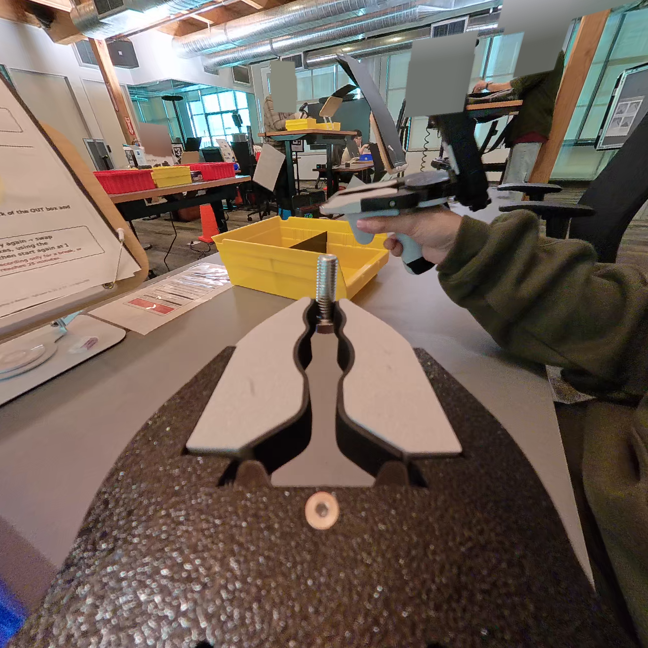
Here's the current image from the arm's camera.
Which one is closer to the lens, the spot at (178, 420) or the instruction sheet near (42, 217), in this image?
the spot at (178, 420)
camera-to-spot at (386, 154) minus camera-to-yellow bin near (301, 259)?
roughly 0.665 m
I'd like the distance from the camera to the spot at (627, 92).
roughly 1.258 m
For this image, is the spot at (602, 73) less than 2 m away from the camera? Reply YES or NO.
NO
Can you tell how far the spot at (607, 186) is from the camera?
roughly 0.959 m
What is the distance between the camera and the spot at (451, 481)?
roughly 0.057 m
